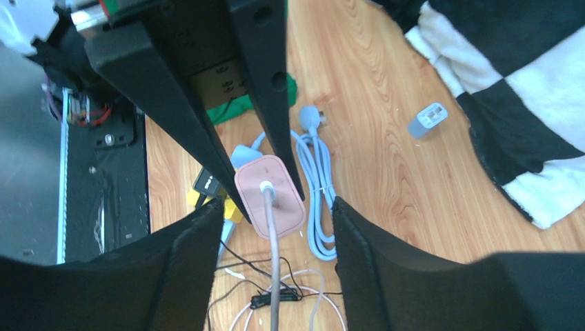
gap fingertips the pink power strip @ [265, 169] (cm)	1.9
